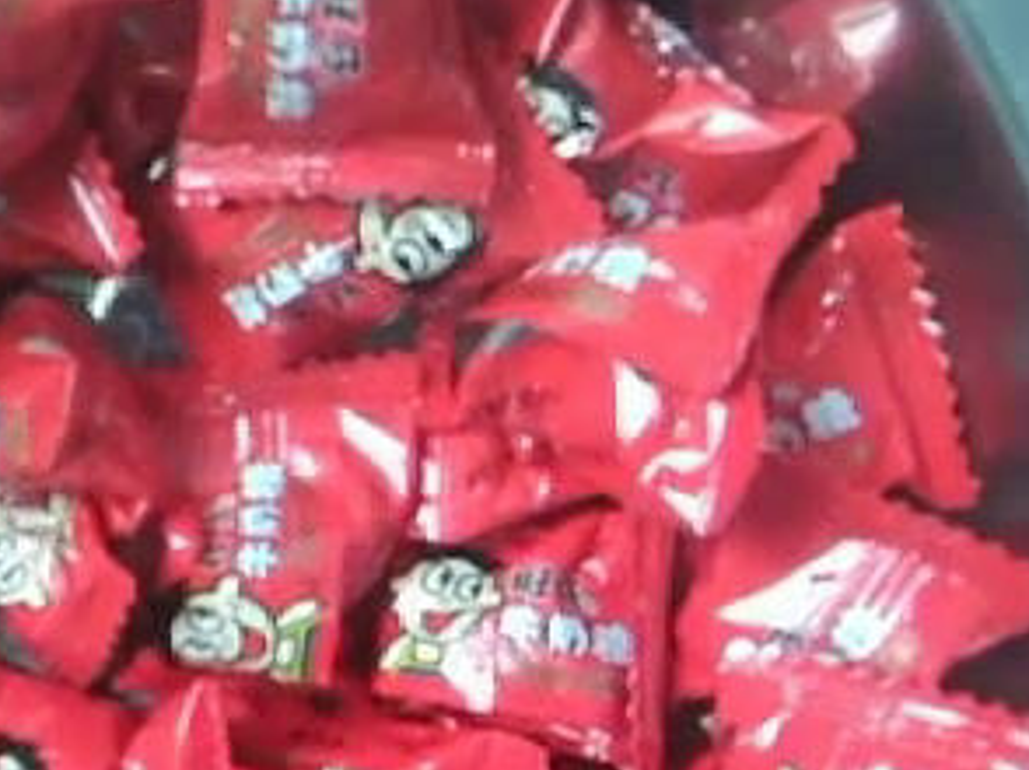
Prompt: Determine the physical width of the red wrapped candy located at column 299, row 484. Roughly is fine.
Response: 2cm.

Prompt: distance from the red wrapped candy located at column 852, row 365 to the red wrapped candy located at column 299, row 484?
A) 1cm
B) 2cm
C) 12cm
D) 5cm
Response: D

